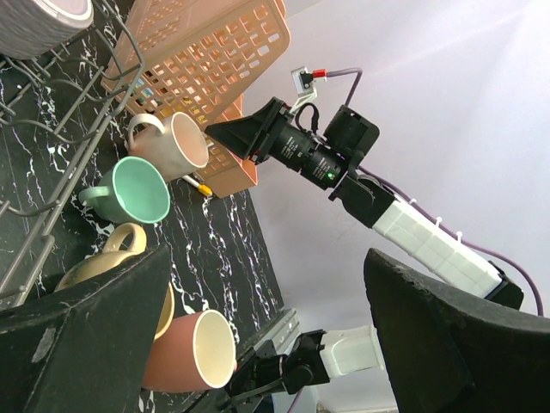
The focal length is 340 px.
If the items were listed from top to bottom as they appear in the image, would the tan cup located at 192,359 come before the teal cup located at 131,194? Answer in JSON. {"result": "no"}
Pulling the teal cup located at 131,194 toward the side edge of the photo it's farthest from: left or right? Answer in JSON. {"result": "right"}
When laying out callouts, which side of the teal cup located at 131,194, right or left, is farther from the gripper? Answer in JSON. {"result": "left"}
